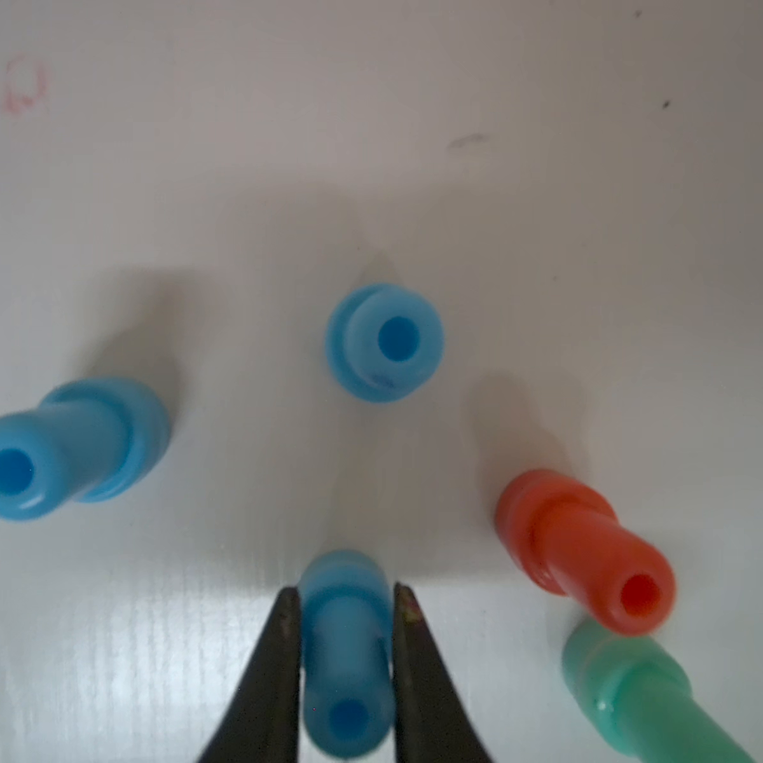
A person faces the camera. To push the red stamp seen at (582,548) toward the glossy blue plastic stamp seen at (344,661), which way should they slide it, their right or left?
right
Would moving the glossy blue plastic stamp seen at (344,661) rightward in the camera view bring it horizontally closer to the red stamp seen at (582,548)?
yes
